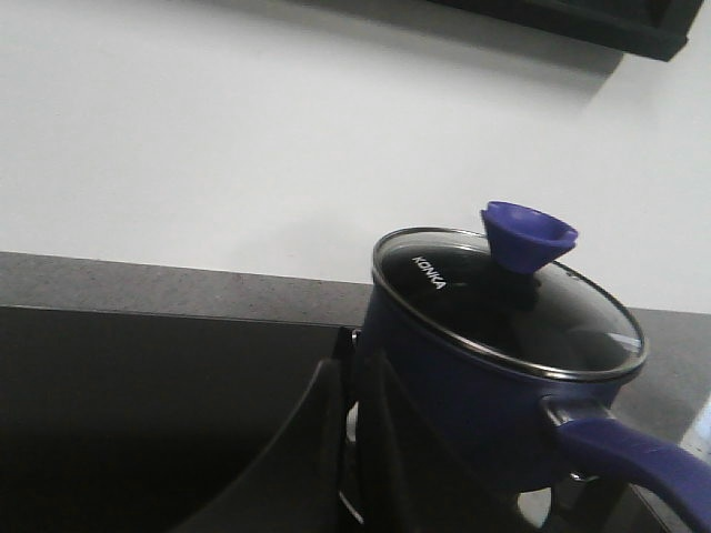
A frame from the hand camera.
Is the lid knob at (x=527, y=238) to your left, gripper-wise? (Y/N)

N

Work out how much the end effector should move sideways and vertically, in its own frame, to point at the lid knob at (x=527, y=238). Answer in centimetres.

To center the lid knob at (x=527, y=238) on the tool axis, the gripper moves 9.4 centimetres to the right and 2.8 centimetres down.

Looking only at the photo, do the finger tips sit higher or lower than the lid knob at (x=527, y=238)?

The finger tips are lower in the photo.

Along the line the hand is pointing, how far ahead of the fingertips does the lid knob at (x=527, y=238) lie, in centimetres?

The remaining forward travel before the fingers are even with the lid knob at (x=527, y=238) is 17.7 centimetres.

